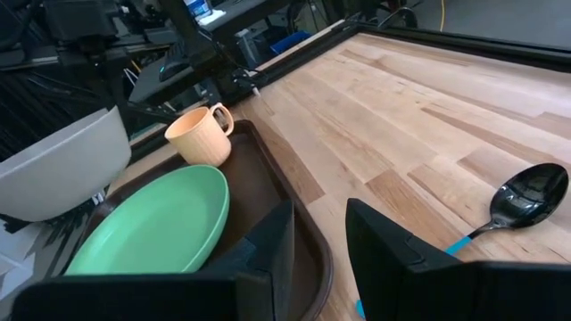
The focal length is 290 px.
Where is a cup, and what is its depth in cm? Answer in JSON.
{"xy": [197, 136], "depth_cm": 47.1}
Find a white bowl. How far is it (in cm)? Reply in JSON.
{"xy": [64, 168], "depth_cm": 27.5}
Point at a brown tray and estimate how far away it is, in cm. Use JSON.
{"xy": [260, 187], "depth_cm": 42.5}
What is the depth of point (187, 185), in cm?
47.6
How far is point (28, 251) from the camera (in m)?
2.677
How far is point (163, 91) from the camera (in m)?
1.025
